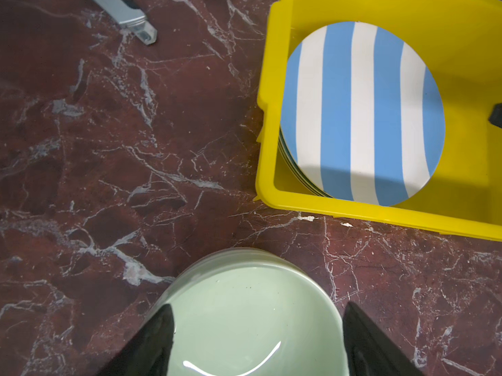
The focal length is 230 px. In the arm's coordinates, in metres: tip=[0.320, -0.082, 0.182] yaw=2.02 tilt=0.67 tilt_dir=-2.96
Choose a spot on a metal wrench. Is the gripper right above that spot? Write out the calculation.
Metal wrench: pixel (116, 7)
Where the gripper would land: (225, 258)
Gap right in the picture ~ -0.130 m
Gap up in the picture ~ 0.264 m
Picture right, in the arm's axes = (cos(yaw), sin(yaw)) = (cos(2.02), sin(2.02)) = (-0.434, 0.901)
Picture up, in the arm's axes = (-sin(yaw), cos(yaw)) = (-0.901, -0.434)
Move = gap right * picture right + gap up * picture up = -0.130 * (-0.434, 0.901) + 0.264 * (-0.901, -0.434) = (-0.181, -0.232) m
Goal = tip + move = (0.320, -0.082) + (-0.181, -0.232) = (0.139, -0.314) m
Distance to move = sqrt((-0.181)**2 + (-0.232)**2) = 0.294 m
Lined up (within 0.02 m)? 0.294 >= 0.02, so no
